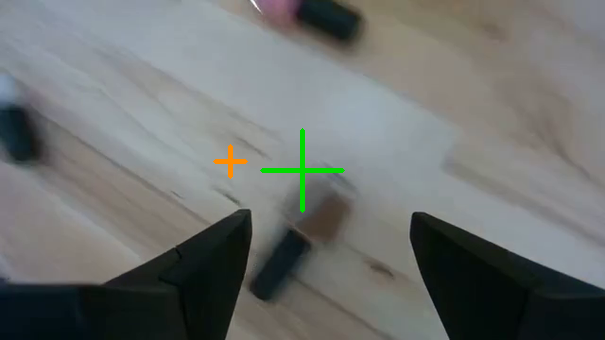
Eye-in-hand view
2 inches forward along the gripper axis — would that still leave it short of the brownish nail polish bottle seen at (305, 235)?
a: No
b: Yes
a
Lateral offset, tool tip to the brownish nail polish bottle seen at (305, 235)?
left: 0.4 inches
